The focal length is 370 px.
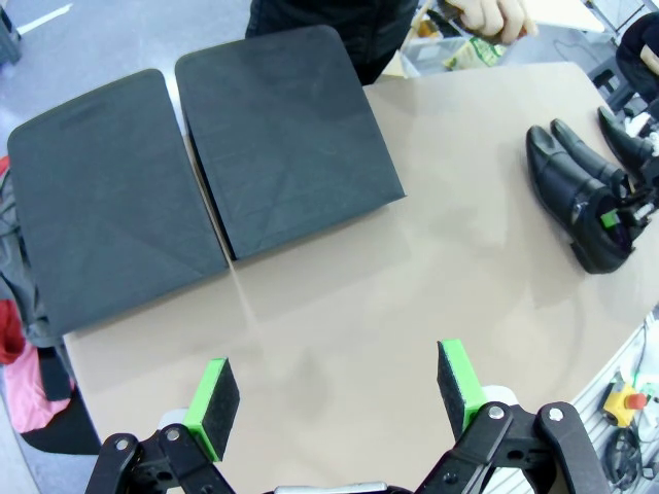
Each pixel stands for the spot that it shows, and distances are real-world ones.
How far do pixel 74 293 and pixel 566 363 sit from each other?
2.219ft

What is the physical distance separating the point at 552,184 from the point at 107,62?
6.717 ft

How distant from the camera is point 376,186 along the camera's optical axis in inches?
17.09

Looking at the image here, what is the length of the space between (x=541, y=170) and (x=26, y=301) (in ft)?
3.493

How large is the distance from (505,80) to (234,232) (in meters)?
0.615

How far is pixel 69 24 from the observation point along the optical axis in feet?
5.151

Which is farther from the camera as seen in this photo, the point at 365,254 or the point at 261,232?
the point at 365,254

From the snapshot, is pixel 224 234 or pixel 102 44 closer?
pixel 224 234

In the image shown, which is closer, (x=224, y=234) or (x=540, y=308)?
(x=224, y=234)

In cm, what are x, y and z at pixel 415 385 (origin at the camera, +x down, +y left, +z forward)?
(16.6, -10.4, 44.0)

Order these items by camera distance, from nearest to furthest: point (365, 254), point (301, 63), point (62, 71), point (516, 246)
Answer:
1. point (301, 63)
2. point (365, 254)
3. point (516, 246)
4. point (62, 71)

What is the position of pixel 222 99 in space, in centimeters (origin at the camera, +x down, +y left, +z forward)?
(-17.3, 12.4, 38.6)

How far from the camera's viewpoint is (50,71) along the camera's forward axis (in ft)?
4.772

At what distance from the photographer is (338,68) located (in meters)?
0.427

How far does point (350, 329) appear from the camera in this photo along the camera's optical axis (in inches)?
17.56

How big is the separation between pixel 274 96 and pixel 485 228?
0.352 metres

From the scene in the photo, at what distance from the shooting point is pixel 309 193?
41.1 centimetres

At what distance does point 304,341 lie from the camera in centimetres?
43.2

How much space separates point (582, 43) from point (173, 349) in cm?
396.3

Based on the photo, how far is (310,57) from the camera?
1.370 ft

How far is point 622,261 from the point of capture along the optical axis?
477 mm

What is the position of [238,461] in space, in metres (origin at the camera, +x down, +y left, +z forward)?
(0.241, 0.109, 0.375)

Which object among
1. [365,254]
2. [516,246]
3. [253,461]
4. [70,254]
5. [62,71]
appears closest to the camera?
[70,254]
